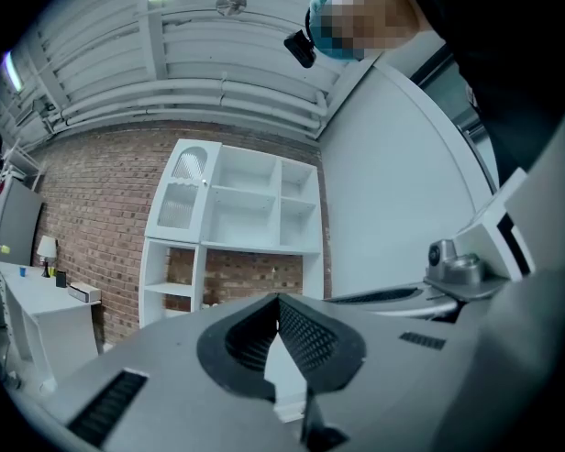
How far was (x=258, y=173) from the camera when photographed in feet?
3.542

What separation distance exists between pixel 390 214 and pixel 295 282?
0.837m

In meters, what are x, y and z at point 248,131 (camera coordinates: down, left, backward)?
(-1.030, 0.367, -1.304)

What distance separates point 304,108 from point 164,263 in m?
1.680

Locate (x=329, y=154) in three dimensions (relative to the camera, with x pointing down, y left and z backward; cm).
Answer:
(-79.4, -52.8, -139.7)

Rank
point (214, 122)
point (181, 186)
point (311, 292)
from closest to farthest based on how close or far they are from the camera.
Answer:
point (181, 186) < point (311, 292) < point (214, 122)

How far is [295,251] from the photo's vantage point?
2.600 ft

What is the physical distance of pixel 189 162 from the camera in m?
0.691

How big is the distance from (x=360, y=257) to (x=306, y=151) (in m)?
1.268

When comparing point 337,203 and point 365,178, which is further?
point 337,203

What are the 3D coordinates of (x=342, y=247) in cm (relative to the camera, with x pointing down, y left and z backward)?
(18.1, -51.6, -113.0)

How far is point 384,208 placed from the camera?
810 mm

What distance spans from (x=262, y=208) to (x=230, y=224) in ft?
0.850

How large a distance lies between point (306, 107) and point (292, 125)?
0.948 ft

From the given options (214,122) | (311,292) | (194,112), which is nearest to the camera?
(311,292)

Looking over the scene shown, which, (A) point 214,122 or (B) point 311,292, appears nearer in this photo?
(B) point 311,292

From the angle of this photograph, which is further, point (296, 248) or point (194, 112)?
point (194, 112)

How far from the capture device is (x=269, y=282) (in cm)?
98.1

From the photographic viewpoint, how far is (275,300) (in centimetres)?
9.8

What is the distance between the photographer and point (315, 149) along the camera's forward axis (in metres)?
1.559

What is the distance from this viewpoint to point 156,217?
0.552 meters

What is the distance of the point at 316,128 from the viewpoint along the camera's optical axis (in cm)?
128.1

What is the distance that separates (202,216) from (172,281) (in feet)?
1.828
